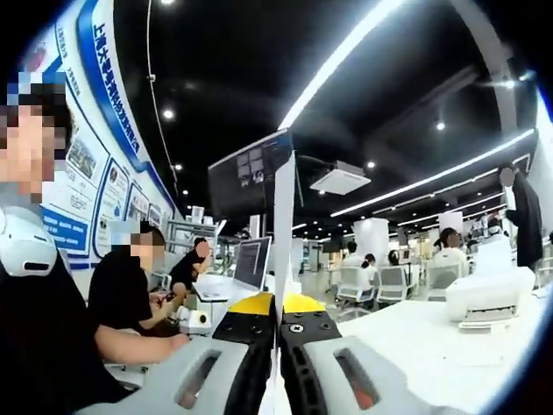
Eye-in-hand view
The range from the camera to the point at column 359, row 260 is 9.8 feet.
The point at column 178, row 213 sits 17.1 feet from the camera.
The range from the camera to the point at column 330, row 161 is 10.8 feet.
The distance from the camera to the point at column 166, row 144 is 9.3 feet.
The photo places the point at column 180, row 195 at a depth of 16.3 feet.
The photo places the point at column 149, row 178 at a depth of 9.0 feet.
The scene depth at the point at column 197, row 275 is 7.2 feet.
